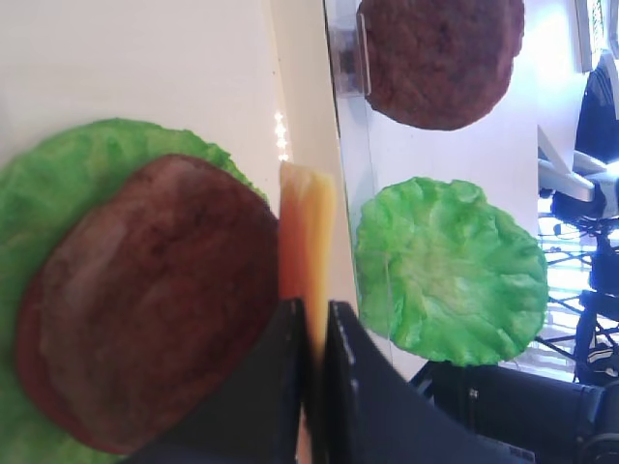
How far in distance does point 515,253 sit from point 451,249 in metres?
0.03

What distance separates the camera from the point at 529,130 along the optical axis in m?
0.58

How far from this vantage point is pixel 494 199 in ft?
1.67

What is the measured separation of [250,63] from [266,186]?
57mm

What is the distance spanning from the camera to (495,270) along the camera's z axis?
26.2 centimetres

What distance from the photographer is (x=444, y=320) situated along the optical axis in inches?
11.34

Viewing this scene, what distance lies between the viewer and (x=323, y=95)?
0.750 ft

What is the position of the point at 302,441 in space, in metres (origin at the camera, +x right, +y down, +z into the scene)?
(-0.002, 0.049, 0.102)

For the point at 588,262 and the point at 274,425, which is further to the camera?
the point at 588,262

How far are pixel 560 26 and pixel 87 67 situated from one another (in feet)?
3.17

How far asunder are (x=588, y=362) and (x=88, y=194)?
410.7 cm

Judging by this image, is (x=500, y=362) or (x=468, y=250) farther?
(x=500, y=362)

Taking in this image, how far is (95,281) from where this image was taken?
0.407 feet

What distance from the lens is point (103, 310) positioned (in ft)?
0.41

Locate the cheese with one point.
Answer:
[308,242]

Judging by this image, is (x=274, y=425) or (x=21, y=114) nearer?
(x=274, y=425)

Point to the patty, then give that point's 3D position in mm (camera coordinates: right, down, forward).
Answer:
(144, 300), at (-47, 25, 135)

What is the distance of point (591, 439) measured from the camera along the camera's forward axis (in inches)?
14.65

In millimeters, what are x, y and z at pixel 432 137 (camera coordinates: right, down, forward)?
(98, -59, 382)
